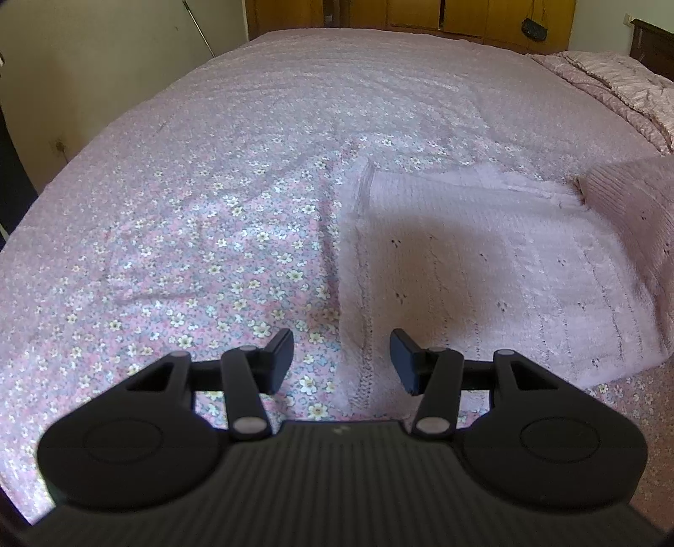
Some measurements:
Q1. What is the depth value of the pale pink knit sweater at [485, 269]?
A. 51.6 cm
B. 23.9 cm
C. 11.1 cm
D. 111.1 cm
A1. B

Q2. What is the depth value of the flowered bed at [219, 235]?
A. 26.9 cm
B. 19.1 cm
C. 9.6 cm
D. 13.5 cm
A2. A

Q3. What is the depth value of the point at [86, 175]?
A. 36.5 cm
B. 118.6 cm
C. 80.1 cm
D. 54.1 cm
A3. A

Q4. What is the depth value of the point at [219, 205]?
A. 14.4 cm
B. 29.5 cm
A4. B

Q5. What is the depth value of the point at [410, 357]?
A. 19.9 cm
B. 10.8 cm
A5. B

Q6. What is the depth value of the point at [150, 305]?
A. 21.8 cm
B. 12.5 cm
C. 7.2 cm
D. 4.1 cm
A6. A

